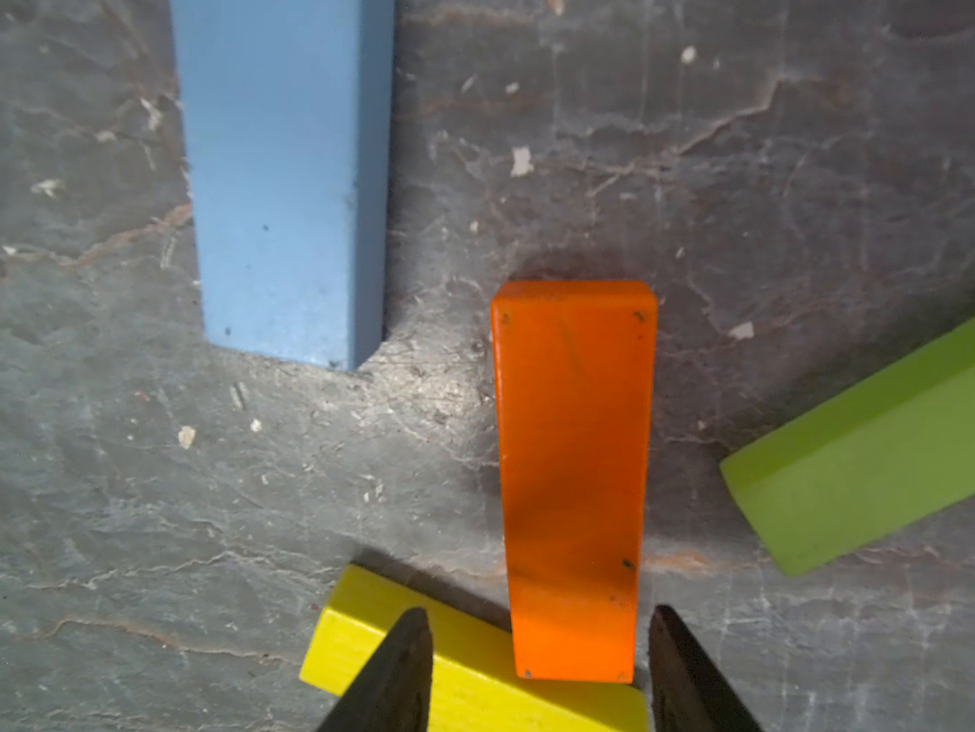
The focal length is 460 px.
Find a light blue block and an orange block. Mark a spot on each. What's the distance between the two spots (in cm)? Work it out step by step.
Light blue block: pixel (283, 45), depth: about 7.0 cm
Orange block: pixel (573, 331), depth: about 8.1 cm
Offset in the image plane: about 5.9 cm
Depth offset = 8.1 - 7.0 = 1.1 cm
Total distance = sqrt(offset in the image plane^2 + depth offset^2) = sqrt(5.9^2 + 1.1^2) = 6.0 cm
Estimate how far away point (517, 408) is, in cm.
8.7
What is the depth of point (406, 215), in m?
0.09
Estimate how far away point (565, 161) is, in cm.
8.6
